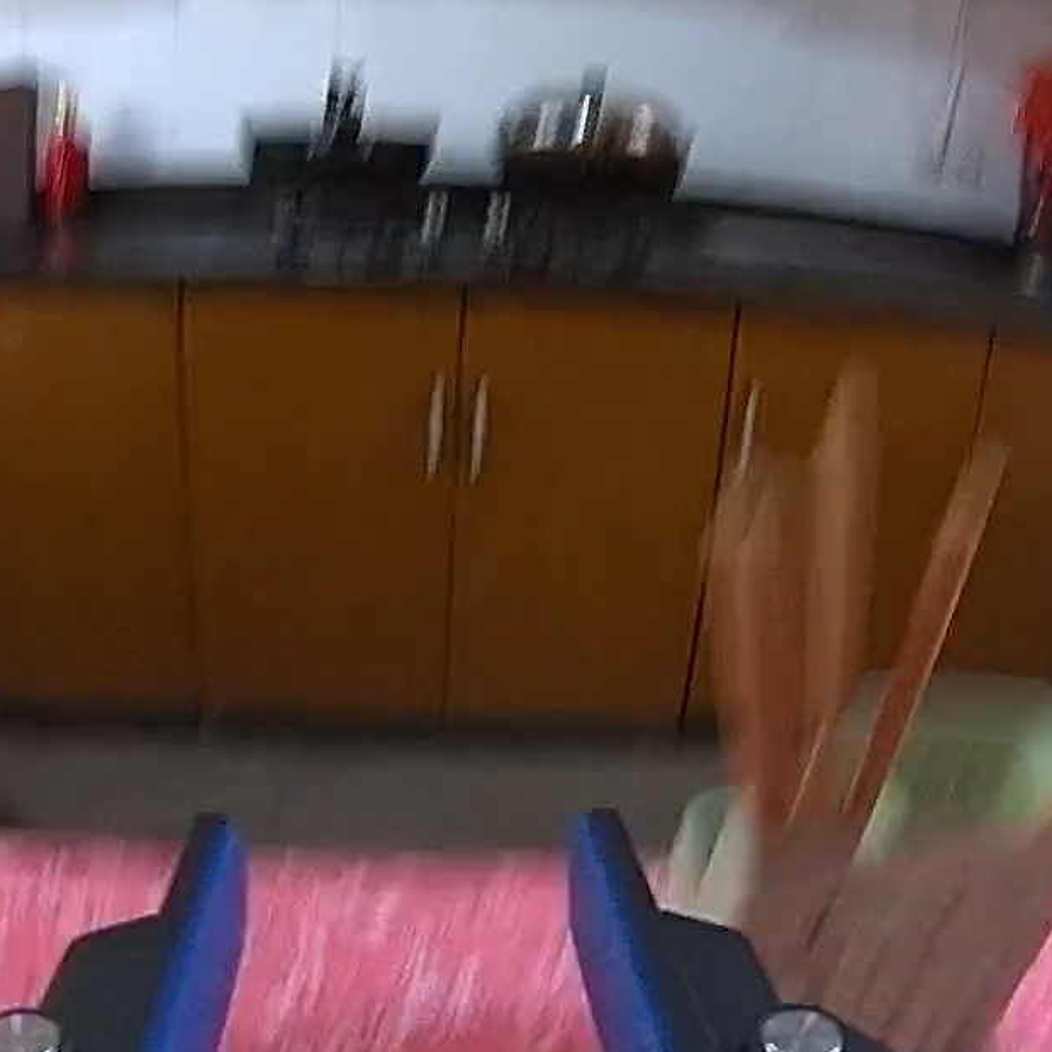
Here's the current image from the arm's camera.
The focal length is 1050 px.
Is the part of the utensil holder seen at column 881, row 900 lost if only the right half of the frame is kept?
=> no
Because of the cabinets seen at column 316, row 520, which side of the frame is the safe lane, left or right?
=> right
